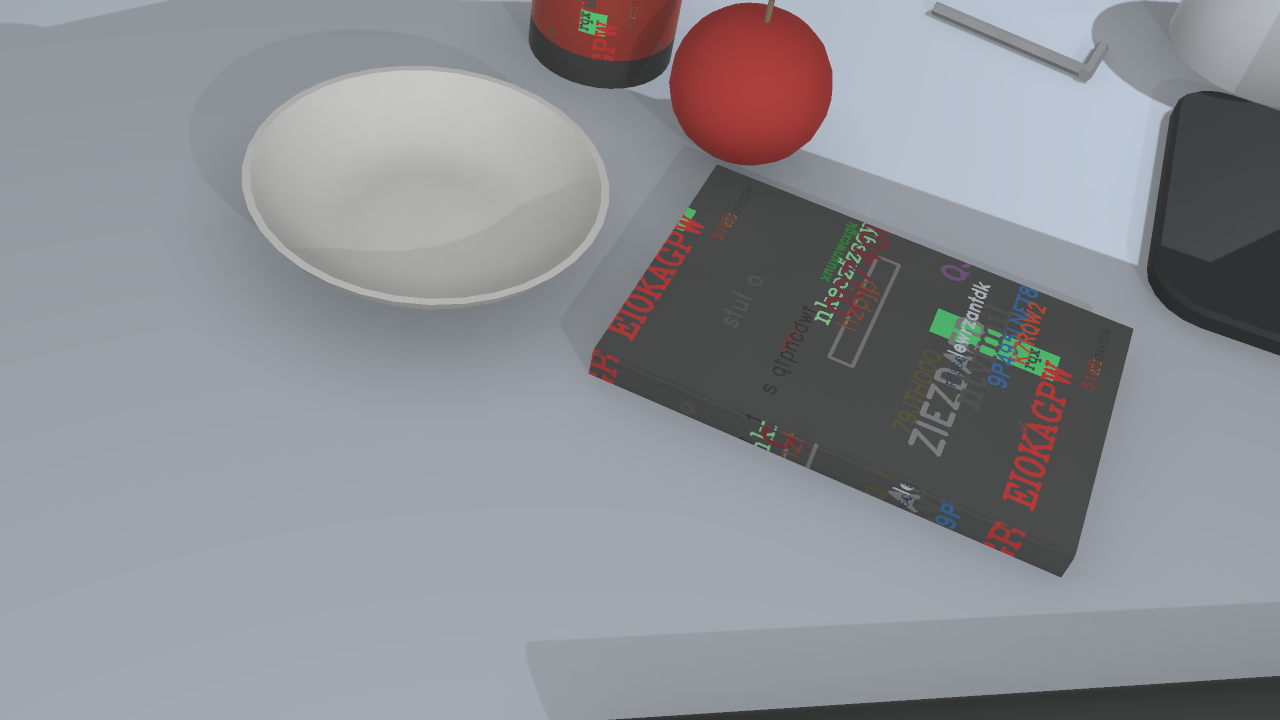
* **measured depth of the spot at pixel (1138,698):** 40.5 centimeters.
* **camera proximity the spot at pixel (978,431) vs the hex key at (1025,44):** The spot at pixel (978,431).
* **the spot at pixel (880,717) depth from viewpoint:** 38.8 centimeters.
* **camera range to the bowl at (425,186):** 54.3 centimeters.
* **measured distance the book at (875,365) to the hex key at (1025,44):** 25.9 centimeters.
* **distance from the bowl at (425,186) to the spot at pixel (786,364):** 16.3 centimeters.
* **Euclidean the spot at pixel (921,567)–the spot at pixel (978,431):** 5.8 centimeters.
